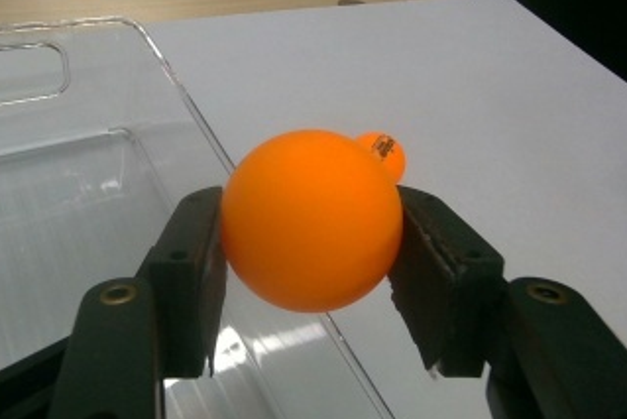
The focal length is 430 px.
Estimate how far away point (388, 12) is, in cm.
45.9
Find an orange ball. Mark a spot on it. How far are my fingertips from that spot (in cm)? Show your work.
Where the fingertips would meet: at (301, 223), depth ~ 11.4 cm
Orange ball: at (311, 219), depth ~ 7.2 cm
Ahead = object depth - fingertip depth = 7.2 - 11.4 = -4.2 cm
Right of the fingertips ~ -0.2 cm
Down from the fingertips ~ -0.3 cm
Straight-line distance = sqrt(ahead**2 + right**2 + down**2) = sqrt((-4.2)**2 + (-0.2)**2 + (-0.3)**2) = 4.2 cm
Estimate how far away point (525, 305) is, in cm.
6.0
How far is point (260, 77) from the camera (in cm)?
33.6
